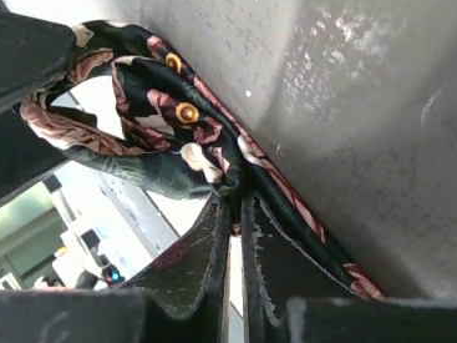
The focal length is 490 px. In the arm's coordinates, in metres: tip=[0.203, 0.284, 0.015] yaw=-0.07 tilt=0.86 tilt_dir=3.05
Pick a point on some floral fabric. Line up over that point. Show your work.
Floral fabric: at (183, 149)
Spot straight below the gripper: (252, 187)
Error right in the picture: about -0.012 m
Error up in the picture: about 0.019 m
Picture right, in the arm's axes = (cos(yaw), sin(yaw)) = (cos(-0.07), sin(-0.07)) = (0.998, -0.070)
Picture up, in the arm's axes = (-sin(yaw), cos(yaw)) = (0.070, 0.998)
Move = error right * picture right + error up * picture up = -0.012 * (0.998, -0.070) + 0.019 * (0.070, 0.998) = (-0.011, 0.020) m
Goal = tip + move = (0.203, 0.284) + (-0.011, 0.020) = (0.192, 0.304) m
Length of the move = sqrt((-0.011)^2 + 0.020^2) = 0.023 m
Lined up before the move (within 0.02 m)? 0.023 >= 0.02, so no
